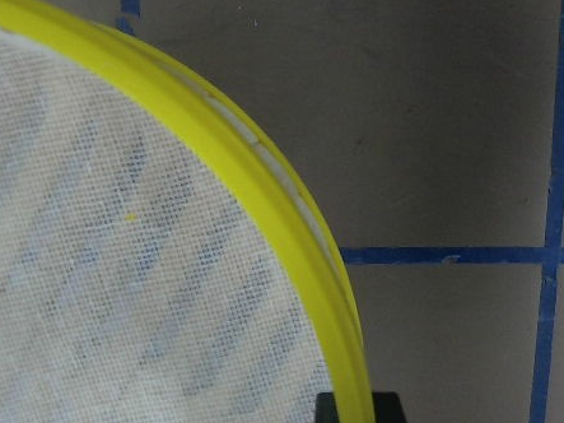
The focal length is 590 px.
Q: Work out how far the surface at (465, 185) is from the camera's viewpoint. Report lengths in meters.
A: 0.33 m
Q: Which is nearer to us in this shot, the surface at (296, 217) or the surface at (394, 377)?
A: the surface at (296, 217)
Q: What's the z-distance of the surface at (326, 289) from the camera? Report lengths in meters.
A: 0.12 m
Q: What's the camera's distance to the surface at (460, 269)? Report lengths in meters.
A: 0.34 m
